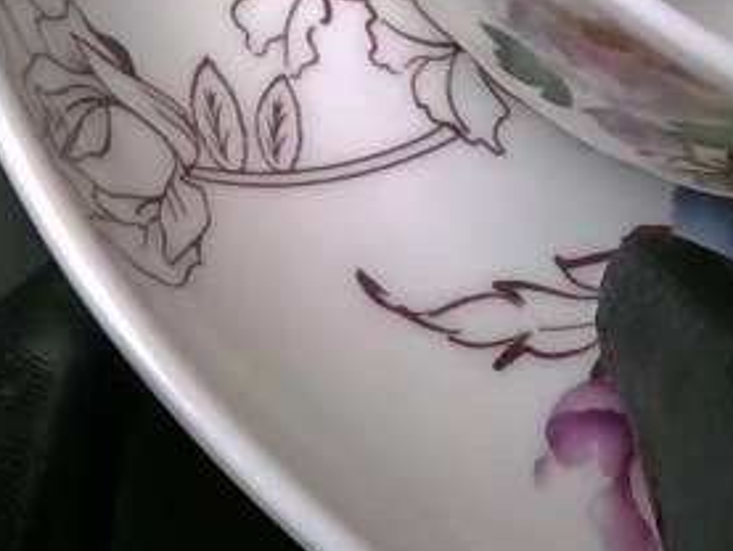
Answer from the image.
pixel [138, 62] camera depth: 109 mm
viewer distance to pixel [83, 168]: 103 mm
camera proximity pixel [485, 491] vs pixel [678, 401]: pixel [678, 401]
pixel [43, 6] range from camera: 105 mm
